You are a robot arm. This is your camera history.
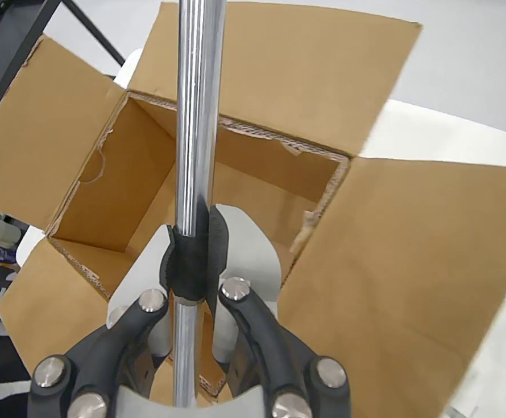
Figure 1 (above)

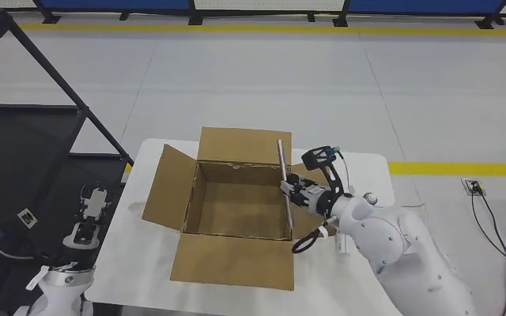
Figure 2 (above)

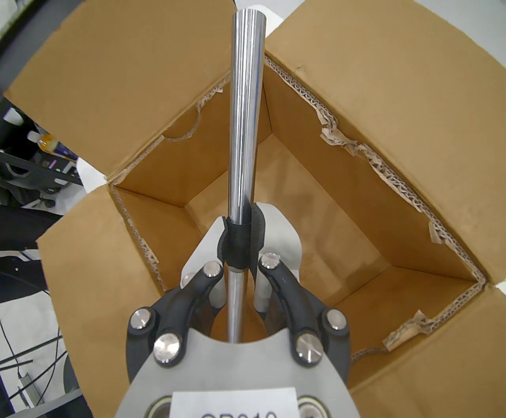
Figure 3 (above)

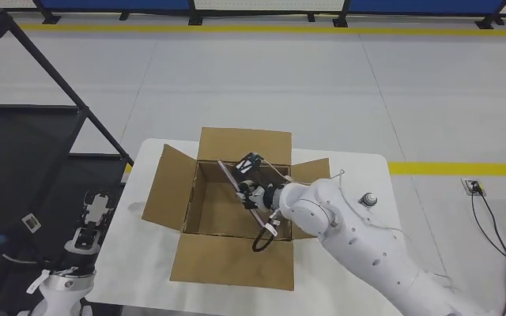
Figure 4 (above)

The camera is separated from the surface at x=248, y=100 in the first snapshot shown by 11 in.
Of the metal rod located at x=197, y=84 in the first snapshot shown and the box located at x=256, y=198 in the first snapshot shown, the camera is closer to the metal rod.
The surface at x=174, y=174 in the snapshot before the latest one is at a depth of 11 in.
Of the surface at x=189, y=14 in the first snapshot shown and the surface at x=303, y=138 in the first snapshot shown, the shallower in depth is the surface at x=189, y=14 in the first snapshot shown.
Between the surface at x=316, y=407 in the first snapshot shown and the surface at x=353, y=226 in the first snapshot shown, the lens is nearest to the surface at x=316, y=407 in the first snapshot shown.
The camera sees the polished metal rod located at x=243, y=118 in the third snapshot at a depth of 4 in.
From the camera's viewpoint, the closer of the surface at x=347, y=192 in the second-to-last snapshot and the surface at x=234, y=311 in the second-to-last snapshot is the surface at x=234, y=311 in the second-to-last snapshot.
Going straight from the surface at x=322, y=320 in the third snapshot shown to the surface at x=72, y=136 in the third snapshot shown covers 11 in.
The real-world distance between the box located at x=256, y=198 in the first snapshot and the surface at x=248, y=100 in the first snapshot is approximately 7 in.
